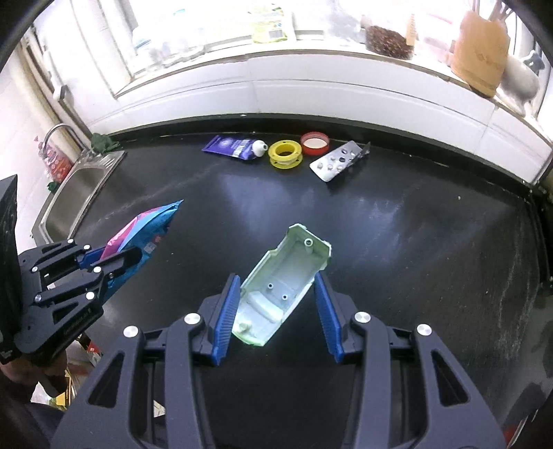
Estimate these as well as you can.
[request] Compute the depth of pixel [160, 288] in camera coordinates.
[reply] 26.7cm
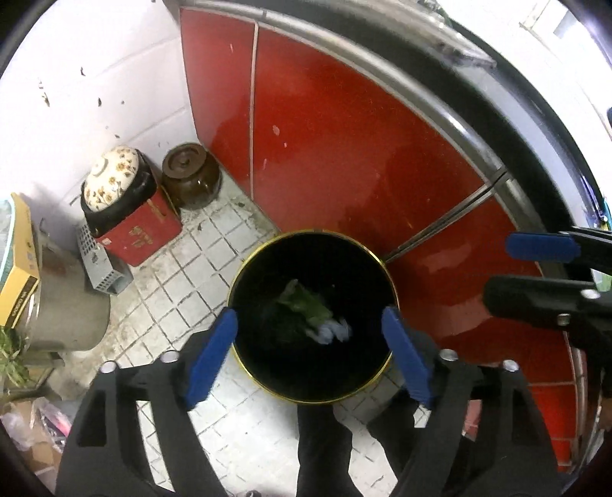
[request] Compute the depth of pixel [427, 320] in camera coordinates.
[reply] 40.0cm
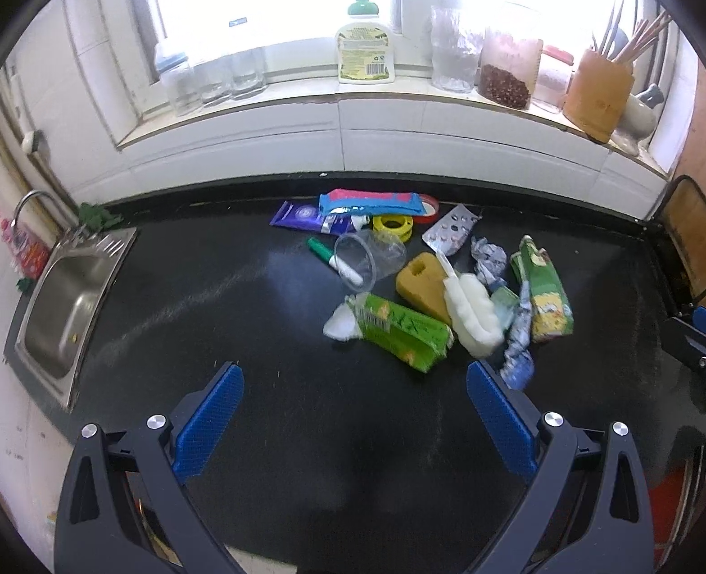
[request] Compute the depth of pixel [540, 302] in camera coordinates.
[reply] 26.1cm
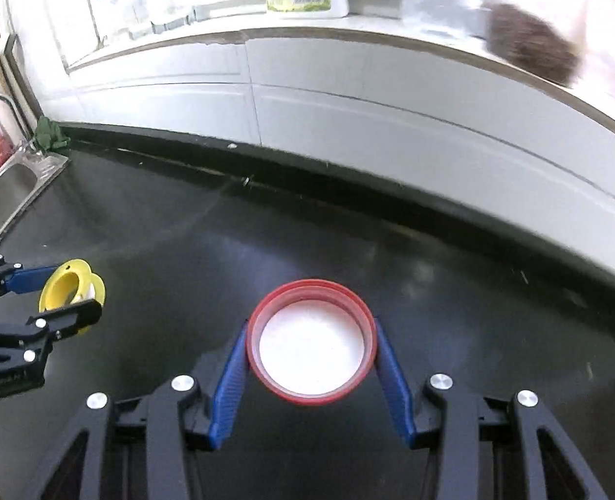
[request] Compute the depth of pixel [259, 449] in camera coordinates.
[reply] 16.8cm
